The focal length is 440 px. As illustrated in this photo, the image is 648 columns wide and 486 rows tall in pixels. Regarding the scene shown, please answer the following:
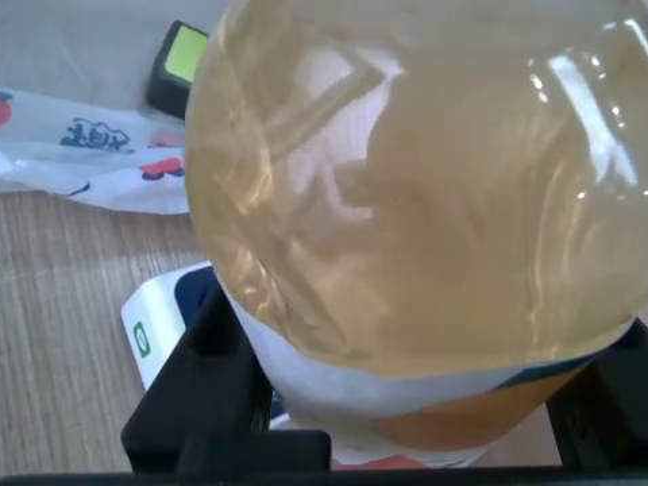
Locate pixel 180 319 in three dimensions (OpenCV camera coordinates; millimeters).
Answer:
(-71, 38, 225)

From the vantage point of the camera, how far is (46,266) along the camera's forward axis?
0.848ft

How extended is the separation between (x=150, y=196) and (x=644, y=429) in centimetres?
25.4

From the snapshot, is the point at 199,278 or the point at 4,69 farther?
the point at 4,69

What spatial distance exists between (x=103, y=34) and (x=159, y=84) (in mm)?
68

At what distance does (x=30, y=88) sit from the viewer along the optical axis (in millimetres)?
292

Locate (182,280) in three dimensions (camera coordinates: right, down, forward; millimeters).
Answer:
(-72, 19, 232)

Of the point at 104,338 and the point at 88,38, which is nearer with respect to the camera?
the point at 104,338

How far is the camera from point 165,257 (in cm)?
29.5

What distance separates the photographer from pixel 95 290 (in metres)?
0.265

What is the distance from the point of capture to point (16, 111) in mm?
279

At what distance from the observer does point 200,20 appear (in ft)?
1.244

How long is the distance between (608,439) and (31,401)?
256 millimetres

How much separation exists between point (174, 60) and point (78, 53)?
67 millimetres

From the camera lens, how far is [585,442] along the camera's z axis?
7.3 centimetres

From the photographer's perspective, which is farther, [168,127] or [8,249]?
[168,127]

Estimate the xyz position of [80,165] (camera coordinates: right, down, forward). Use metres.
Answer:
(-0.141, -0.045, 0.265)

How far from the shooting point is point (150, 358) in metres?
0.237

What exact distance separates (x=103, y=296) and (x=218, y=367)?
0.219m

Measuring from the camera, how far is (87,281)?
10.45 inches

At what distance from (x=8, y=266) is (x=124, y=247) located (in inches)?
2.31
